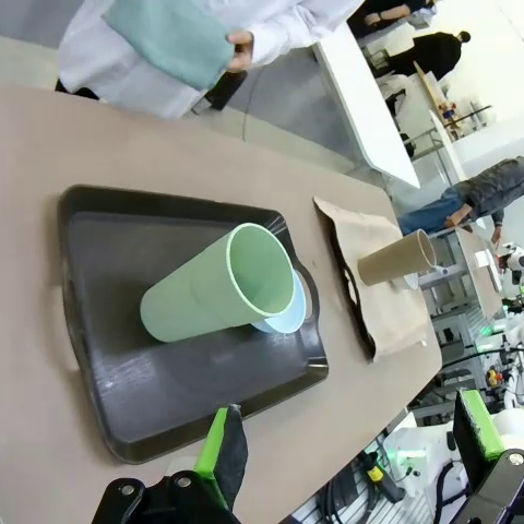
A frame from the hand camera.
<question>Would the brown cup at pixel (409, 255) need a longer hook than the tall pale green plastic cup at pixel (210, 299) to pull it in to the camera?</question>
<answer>yes</answer>
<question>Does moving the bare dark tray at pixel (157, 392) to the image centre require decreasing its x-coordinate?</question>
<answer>no</answer>
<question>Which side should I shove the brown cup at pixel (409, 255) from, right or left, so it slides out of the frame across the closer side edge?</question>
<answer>left</answer>
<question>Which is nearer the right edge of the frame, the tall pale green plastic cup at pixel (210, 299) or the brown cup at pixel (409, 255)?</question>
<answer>the brown cup</answer>
